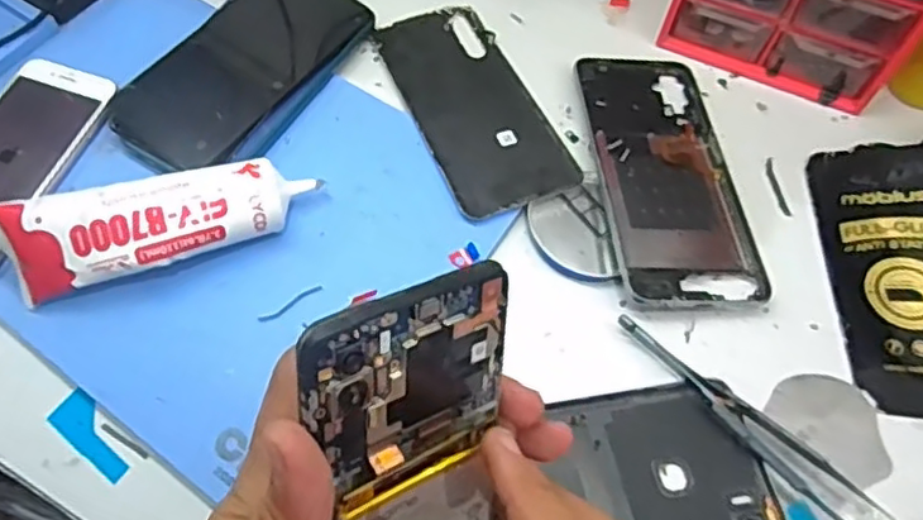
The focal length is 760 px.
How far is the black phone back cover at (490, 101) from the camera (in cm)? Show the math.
Edge pixels: (425, 12), (526, 204)
Real size: about 12.9 cm
Apparent size = sqrt((526 - 425)^2 + (204 - 12)^2) = 217 px
Distance from the camera = focal length * real size / apparent size = 760 * 12.9 / 217 = 45.2 cm
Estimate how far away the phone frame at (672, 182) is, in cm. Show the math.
Edge pixels: (635, 60), (702, 305)
Real size: about 14.1 cm
Apparent size = sqrt((702 - 635)^2 + (305 - 60)^2) = 254 px
Distance from the camera = focal length * real size / apparent size = 760 * 14.1 / 254 = 42.2 cm
